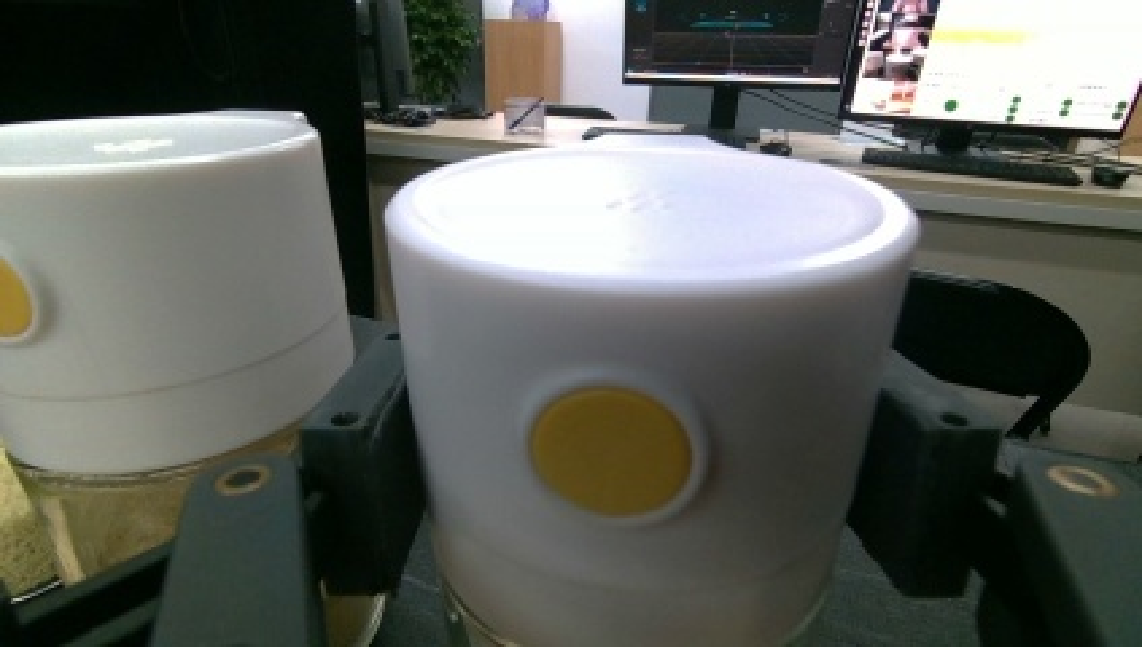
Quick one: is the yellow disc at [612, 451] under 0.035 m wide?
Yes
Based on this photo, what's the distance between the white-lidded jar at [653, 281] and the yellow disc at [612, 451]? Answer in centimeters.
1.8 cm
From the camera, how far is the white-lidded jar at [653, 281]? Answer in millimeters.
52 mm
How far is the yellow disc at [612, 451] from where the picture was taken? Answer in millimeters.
58 mm
